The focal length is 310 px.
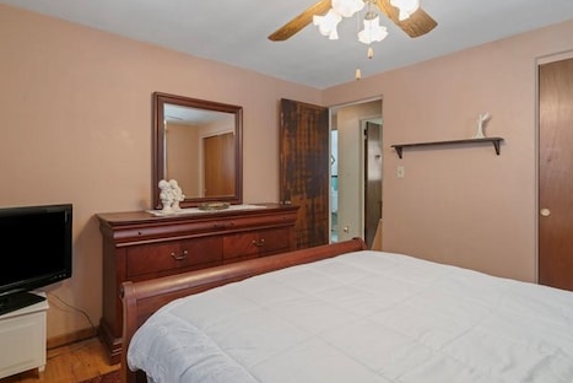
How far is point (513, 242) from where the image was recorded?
2568 millimetres

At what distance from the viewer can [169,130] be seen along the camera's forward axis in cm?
266

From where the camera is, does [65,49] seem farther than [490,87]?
No

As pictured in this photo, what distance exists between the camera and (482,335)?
1.04 m

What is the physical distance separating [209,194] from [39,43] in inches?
66.0

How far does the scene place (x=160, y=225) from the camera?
2.16m

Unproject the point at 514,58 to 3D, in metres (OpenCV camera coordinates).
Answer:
(1.79, -1.05, 2.48)

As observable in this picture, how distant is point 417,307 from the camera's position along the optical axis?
1237mm

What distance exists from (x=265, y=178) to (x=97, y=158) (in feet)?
5.37

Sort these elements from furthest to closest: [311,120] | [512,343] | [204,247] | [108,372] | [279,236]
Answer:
[311,120]
[279,236]
[204,247]
[108,372]
[512,343]

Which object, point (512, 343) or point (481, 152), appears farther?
point (481, 152)

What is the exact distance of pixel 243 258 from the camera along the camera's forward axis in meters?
2.63

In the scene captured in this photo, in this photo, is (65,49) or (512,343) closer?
(512,343)

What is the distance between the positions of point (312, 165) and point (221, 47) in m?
1.72

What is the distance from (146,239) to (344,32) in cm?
212

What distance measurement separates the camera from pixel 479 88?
2.68 meters

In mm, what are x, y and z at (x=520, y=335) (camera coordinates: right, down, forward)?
(737, 452, 1042)

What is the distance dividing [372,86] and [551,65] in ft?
4.93

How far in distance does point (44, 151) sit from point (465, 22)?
3103mm

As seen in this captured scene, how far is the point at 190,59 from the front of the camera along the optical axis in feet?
9.05

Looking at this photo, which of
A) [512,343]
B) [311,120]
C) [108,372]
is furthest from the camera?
[311,120]

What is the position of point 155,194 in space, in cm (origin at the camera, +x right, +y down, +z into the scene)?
(-111, 2, 259)

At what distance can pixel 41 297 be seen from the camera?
188 cm
